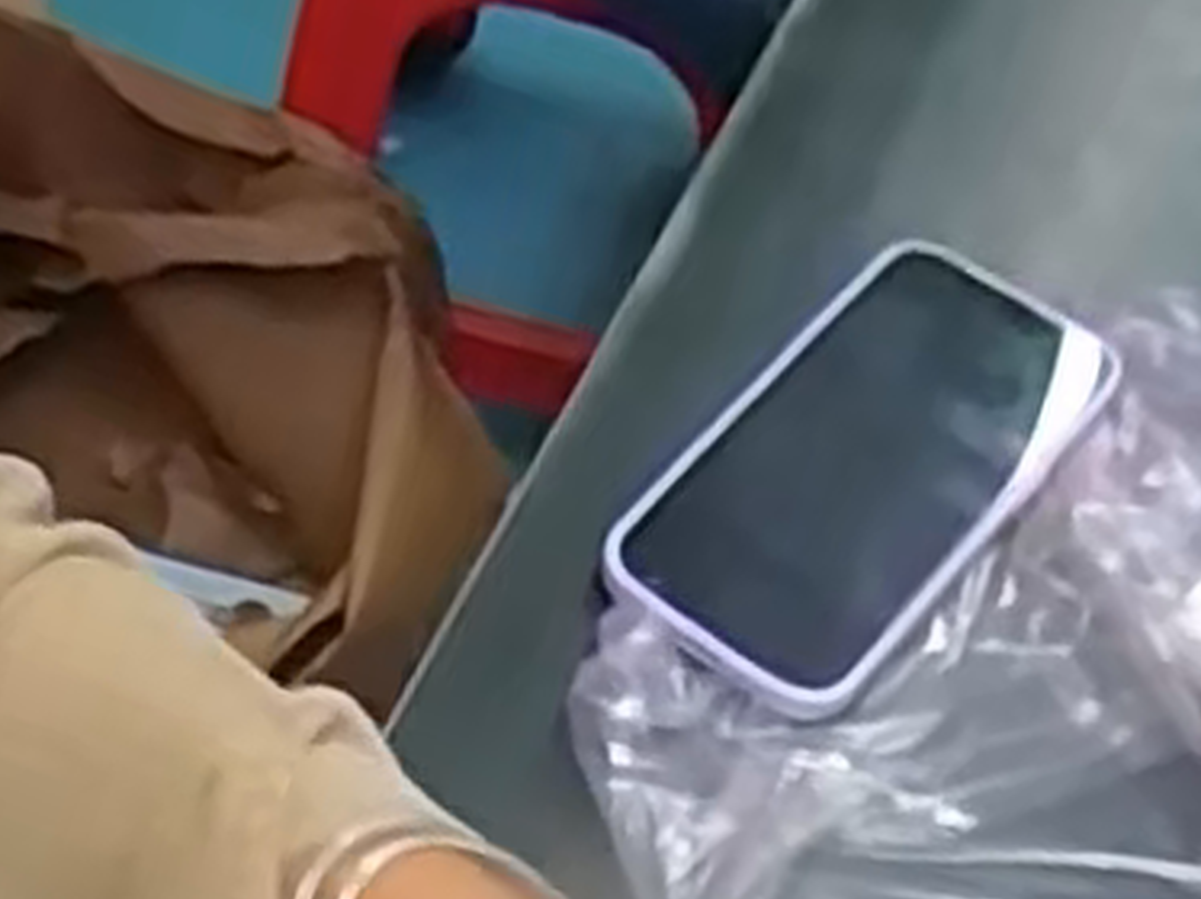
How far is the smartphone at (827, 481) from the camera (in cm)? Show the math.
Edges: (1011, 284), (690, 655)
True span parallel to the image plane: about 13.2 cm
Apparent span = sqrt((1011 - 690)^2 + (655 - 284)^2) = 491 px
Focal length: about 2060 px
Depth = focal length * true span / apparent span = 2060 * 13.2 / 491 = 55.4 cm
